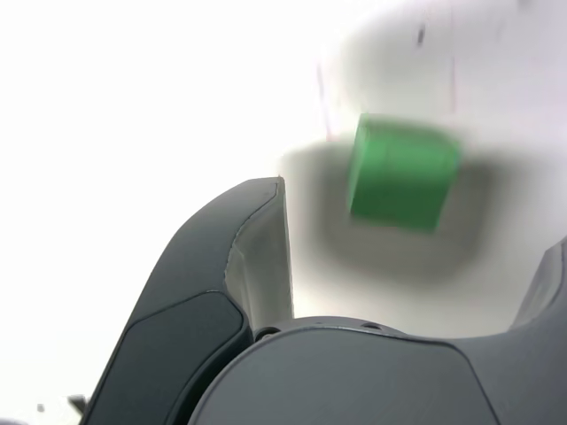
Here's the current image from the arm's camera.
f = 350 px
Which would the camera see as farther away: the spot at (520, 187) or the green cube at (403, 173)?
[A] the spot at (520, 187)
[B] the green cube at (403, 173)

[A]

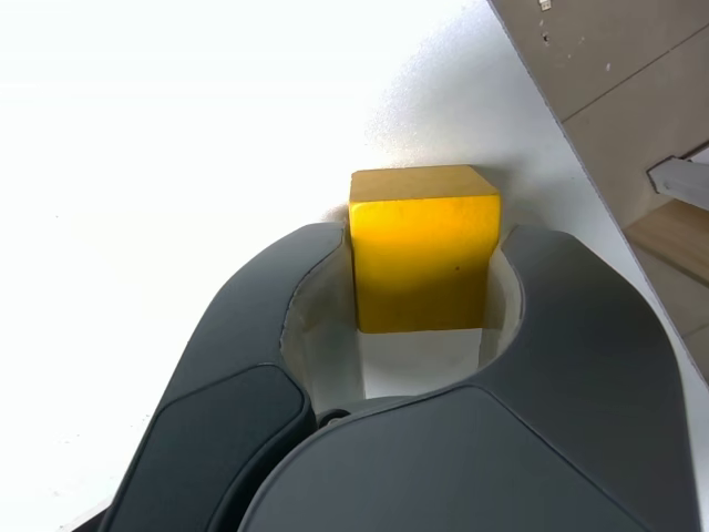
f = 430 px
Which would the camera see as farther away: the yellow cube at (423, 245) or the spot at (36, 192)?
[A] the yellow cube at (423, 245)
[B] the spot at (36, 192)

[B]

